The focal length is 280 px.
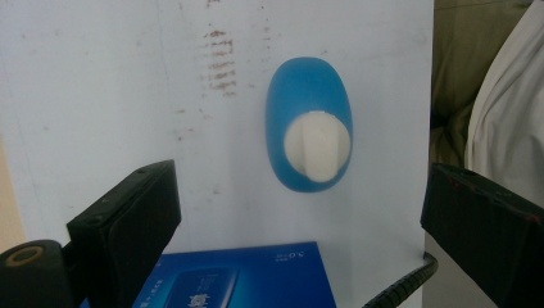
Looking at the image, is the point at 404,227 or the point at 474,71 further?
the point at 474,71

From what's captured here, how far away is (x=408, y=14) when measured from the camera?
303 millimetres

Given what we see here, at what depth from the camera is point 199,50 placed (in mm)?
306

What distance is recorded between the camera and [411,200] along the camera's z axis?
344mm

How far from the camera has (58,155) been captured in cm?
32.1

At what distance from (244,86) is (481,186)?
26.8 centimetres

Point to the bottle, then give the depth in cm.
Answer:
(302,96), 15.3 cm

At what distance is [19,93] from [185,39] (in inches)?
7.68

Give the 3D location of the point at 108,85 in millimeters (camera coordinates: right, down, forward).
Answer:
(-183, -78, 309)

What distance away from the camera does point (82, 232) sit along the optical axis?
5.8 cm

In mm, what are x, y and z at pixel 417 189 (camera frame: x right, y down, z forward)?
(179, 42, 342)

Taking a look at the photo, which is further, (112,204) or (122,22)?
(122,22)

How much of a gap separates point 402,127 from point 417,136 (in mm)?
22

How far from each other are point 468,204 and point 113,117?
0.34 metres

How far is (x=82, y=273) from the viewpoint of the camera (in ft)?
0.20

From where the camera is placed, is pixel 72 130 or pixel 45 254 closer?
pixel 45 254

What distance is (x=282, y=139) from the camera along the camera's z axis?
0.490ft

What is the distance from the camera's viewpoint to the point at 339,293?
0.36 m
